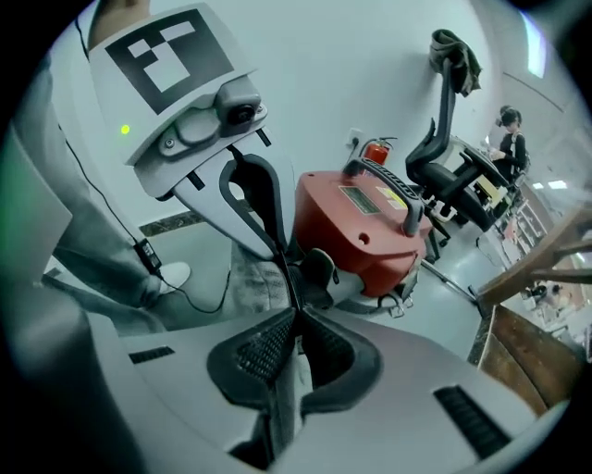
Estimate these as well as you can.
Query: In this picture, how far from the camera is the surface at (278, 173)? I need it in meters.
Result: ~0.110 meters
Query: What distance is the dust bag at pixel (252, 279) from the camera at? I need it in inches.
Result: ~5.0 inches
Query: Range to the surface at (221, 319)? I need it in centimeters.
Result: ~43.5 centimeters
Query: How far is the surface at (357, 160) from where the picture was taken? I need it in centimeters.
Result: ~18.7 centimeters
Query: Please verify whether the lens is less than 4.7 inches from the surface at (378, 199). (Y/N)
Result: N
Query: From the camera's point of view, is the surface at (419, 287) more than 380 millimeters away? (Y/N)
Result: Y
